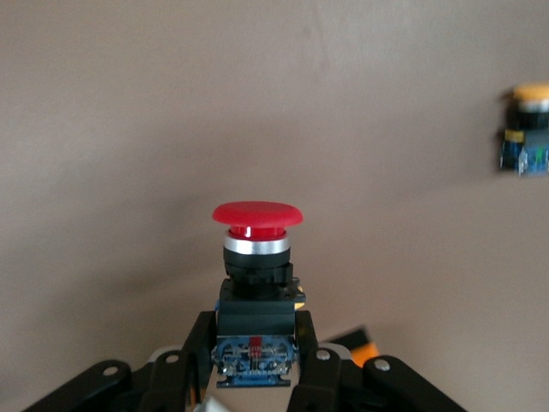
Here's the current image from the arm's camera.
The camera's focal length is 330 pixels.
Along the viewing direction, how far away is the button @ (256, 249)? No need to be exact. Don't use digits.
one hundred thirty-two millimetres
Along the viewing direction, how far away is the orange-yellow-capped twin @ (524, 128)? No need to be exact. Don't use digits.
two hundred ninety-five millimetres
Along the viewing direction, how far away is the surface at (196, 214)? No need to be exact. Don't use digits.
three hundred twenty-nine millimetres
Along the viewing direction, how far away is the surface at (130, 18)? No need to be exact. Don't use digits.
two hundred seventy-one millimetres
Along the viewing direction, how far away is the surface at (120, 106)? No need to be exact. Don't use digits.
two hundred ninety-three millimetres
